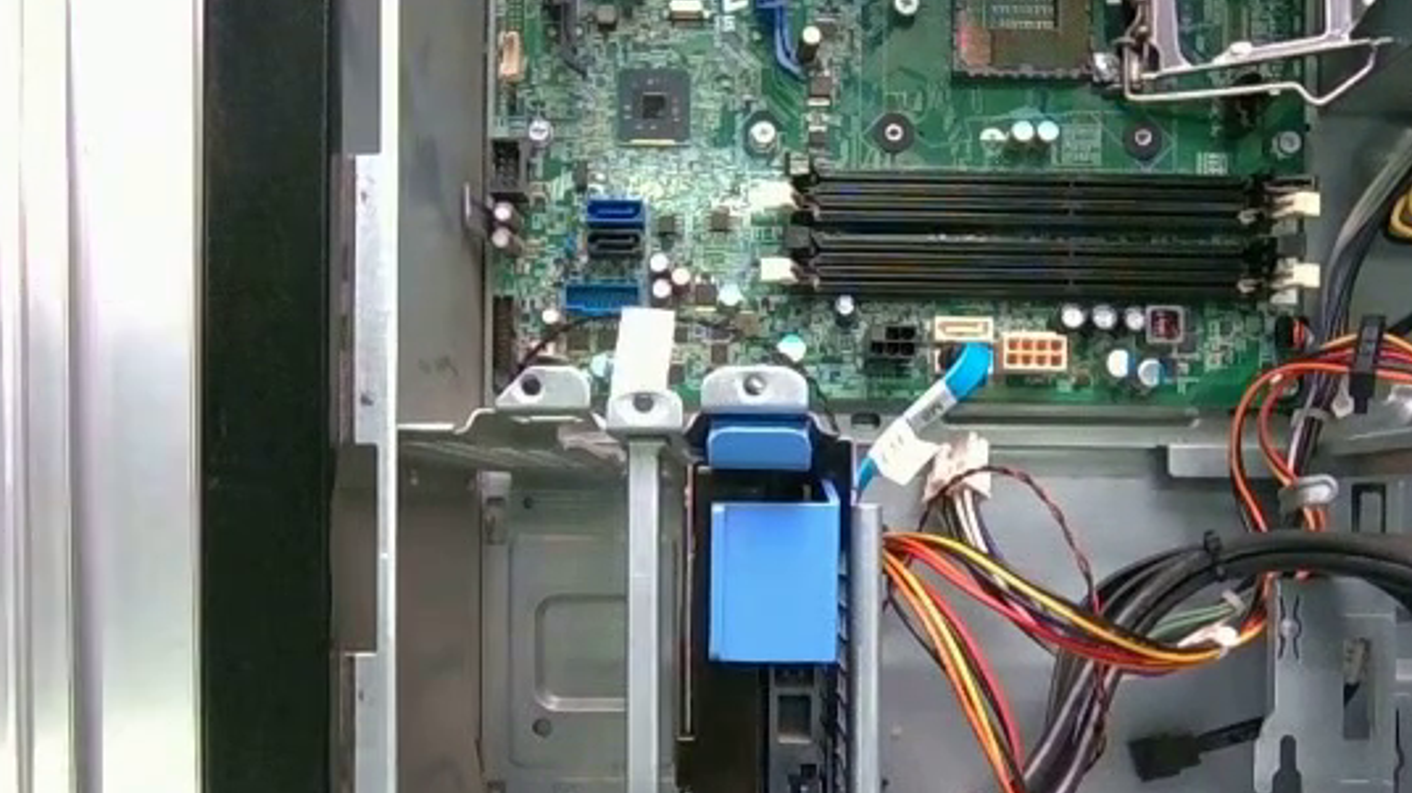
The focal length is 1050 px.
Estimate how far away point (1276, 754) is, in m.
0.274
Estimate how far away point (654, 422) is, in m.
0.169
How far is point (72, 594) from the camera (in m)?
0.330
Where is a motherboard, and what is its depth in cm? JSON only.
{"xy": [817, 117], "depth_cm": 31.4}
